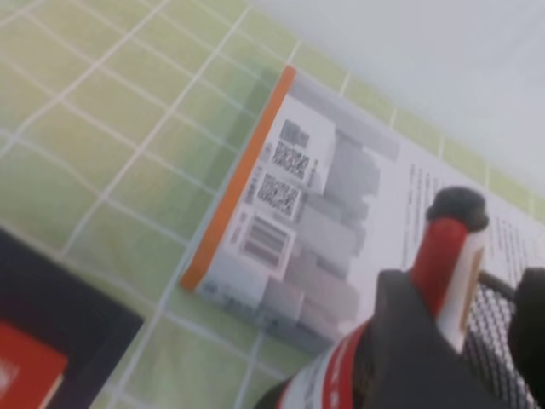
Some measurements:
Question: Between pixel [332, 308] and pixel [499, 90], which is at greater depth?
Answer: Pixel [499, 90], by depth.

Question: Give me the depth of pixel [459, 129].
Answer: That's 44.4cm.

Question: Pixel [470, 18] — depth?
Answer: Roughly 38.5cm from the viewpoint.

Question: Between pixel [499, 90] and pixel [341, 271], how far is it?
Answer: Close to 24.5cm.

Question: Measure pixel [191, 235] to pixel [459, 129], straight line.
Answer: The distance is about 28.9cm.

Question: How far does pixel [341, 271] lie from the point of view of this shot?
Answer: 26.7cm or so.

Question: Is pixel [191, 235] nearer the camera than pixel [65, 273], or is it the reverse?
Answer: Pixel [65, 273] is in front.

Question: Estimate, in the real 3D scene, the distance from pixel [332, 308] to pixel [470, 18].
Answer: Just about 26.3cm.

